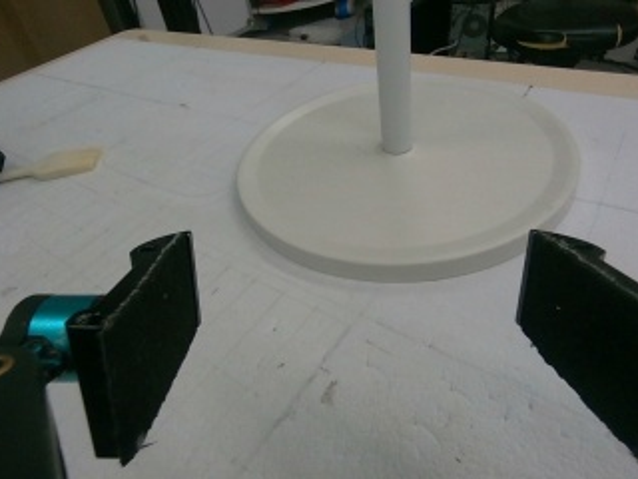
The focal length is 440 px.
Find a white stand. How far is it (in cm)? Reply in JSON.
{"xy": [379, 214], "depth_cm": 22.9}
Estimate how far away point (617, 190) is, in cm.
23.4
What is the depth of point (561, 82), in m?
0.334
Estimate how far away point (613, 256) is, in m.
0.200
